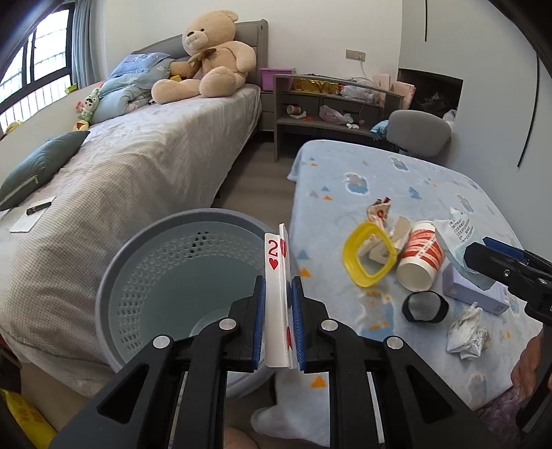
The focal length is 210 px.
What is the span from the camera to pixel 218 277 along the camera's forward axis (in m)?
0.39

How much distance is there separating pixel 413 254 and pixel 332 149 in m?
0.41

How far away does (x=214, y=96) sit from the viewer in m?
0.94

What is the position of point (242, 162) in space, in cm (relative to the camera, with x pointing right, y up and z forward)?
(-24.0, 49.8, 137.7)

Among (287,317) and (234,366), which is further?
(287,317)

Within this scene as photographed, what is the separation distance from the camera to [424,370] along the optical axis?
0.05 m

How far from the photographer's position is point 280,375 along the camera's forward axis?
17.6cm

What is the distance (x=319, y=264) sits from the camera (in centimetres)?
27.2

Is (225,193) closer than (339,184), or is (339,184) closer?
(339,184)

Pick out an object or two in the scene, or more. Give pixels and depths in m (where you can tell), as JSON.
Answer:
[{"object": "yellow plastic ring", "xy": [367, 255]}, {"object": "lilac box", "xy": [473, 290]}, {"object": "playing card", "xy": [276, 272], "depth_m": 0.121}, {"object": "crumpled paper wad", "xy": [467, 333]}, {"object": "black band", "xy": [425, 307]}, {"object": "large teddy bear", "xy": [210, 58], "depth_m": 1.054}]

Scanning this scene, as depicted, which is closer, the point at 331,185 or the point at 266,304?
the point at 266,304

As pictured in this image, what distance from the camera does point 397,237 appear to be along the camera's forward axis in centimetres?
24.7

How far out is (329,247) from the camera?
0.961ft

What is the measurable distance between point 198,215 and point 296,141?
1.50 metres

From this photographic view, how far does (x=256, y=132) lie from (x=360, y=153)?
118.6 cm

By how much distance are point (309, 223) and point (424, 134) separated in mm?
889

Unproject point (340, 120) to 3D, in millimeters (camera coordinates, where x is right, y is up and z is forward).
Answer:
(405, 737, 1170)

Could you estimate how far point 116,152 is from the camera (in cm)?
41.5
